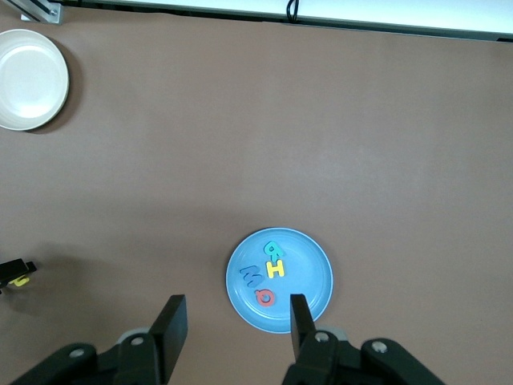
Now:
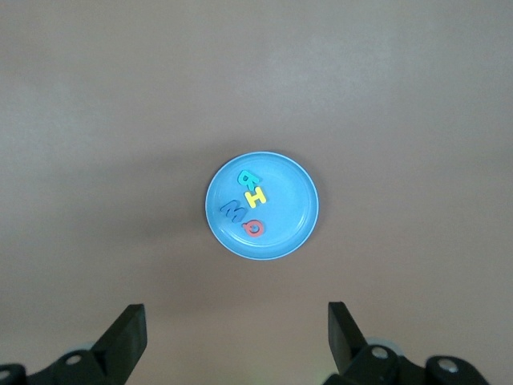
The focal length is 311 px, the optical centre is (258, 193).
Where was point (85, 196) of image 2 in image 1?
[124, 222]
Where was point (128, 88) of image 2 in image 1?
[196, 145]
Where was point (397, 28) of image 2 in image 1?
[432, 160]
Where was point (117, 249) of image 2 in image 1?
[132, 280]
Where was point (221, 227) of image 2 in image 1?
[236, 288]
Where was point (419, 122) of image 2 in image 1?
[438, 243]
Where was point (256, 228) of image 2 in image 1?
[267, 299]
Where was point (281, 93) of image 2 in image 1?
[323, 185]
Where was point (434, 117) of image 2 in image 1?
[452, 242]
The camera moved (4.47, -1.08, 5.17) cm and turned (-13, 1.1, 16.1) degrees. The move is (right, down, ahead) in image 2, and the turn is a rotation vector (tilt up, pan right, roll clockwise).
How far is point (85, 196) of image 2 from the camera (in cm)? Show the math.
Match in image 1: (124, 222)
Lens distortion: small
Corrected for the turn = (124, 222) rotated by (13, -1.1, -16.1) degrees = (122, 189)
Shift in x = 122 - 85 = 37 px
Pixels from centre = 122 - 258 = -136 px
Depth = (focal length · move right - pixels from centre · move ahead) / shift = (311 · 4.47 - (-136) · 5.17) / 37 = (1390.17 - (-703.12)) / 37 = 2093.29 / 37 = 56.6 cm
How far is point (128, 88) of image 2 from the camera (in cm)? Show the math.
Match in image 1: (196, 145)
Lens distortion: small
Corrected for the turn = (196, 145) rotated by (13, -1.1, -16.1) degrees = (164, 91)
Shift in x = 164 - 128 = 36 px
Pixels from centre = 164 - 258 = -94 px
Depth = (focal length · move right - pixels from centre · move ahead) / shift = (311 · 4.47 - (-94) · 5.17) / 36 = (1390.17 - (-485.98)) / 36 = 1876.15 / 36 = 52.1 cm
